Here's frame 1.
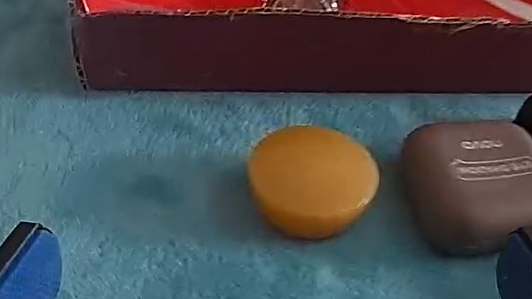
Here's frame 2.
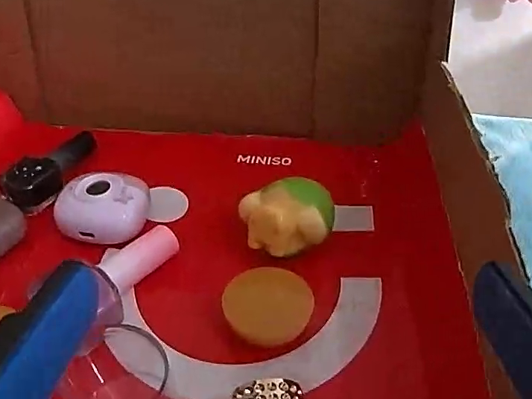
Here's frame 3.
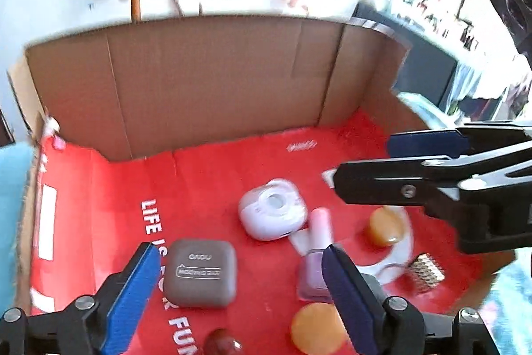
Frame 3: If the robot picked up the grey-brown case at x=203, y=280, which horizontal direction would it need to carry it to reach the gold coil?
right

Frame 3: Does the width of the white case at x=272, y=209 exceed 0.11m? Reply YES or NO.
NO.

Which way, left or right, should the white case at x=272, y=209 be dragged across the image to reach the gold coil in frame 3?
right

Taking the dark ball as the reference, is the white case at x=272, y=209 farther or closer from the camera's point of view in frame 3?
farther

